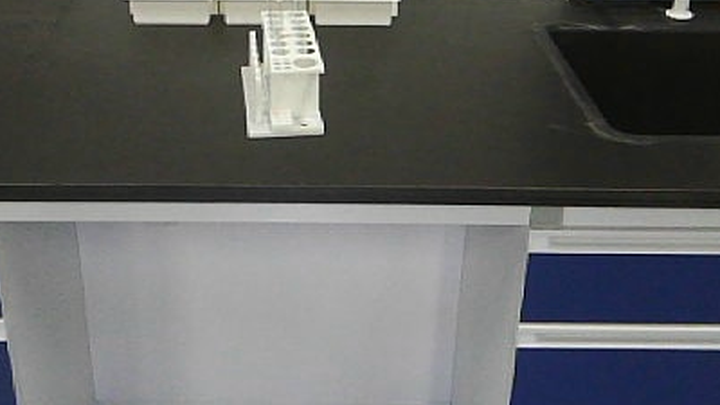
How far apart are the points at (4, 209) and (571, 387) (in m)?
0.781
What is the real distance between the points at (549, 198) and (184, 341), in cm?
82.2
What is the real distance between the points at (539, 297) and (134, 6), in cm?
81.2
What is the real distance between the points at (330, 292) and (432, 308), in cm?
18.5
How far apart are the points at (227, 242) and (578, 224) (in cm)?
63.8
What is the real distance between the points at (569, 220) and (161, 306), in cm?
79.0
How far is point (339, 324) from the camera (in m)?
1.588
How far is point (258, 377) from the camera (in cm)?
164.2
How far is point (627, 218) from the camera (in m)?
1.085
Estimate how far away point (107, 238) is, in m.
1.518
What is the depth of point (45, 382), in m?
1.322
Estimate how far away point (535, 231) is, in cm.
109.0
